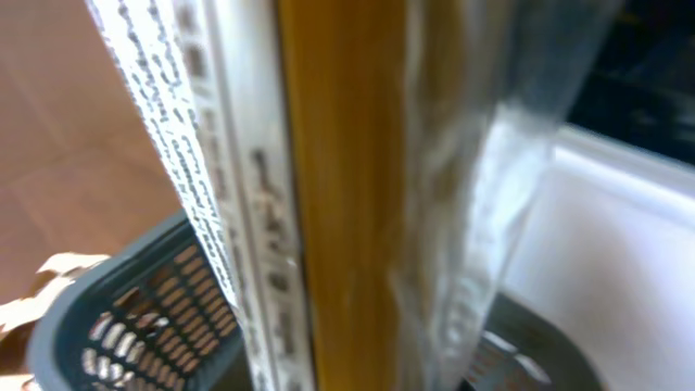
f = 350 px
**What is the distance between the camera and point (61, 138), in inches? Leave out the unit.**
33.8

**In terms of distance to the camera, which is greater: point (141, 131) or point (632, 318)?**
point (141, 131)

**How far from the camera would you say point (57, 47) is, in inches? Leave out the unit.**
30.6

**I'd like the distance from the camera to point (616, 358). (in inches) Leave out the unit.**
16.7

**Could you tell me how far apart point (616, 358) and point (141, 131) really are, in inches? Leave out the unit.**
44.2

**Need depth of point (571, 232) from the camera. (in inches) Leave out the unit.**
14.7

